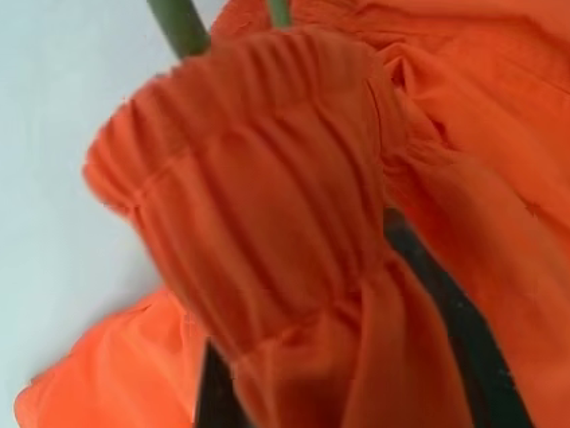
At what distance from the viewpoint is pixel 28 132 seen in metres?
0.274

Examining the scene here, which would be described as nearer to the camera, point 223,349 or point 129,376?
point 223,349

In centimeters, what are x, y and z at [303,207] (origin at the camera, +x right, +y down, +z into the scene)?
(0.2, -0.1, 6.9)

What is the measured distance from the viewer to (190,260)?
7.0 centimetres

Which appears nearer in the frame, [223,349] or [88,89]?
[223,349]

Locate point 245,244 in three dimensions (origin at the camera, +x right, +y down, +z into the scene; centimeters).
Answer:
(-0.5, 0.4, 6.9)

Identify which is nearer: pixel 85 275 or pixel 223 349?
pixel 223 349

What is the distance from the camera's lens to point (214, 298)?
0.069 m

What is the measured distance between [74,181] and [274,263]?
0.227 metres

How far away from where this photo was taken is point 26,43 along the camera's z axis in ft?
0.884

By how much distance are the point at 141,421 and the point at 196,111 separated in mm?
168

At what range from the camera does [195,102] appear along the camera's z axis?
0.070 meters

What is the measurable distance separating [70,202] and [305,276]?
0.757ft

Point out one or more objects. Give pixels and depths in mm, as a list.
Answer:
- elastic waistband (250, 172): 69 mm

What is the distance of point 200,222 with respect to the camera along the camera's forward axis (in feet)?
0.227

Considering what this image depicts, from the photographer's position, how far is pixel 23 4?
0.878 ft

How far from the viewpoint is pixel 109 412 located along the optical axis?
0.701 ft

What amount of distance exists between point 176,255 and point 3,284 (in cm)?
25.9
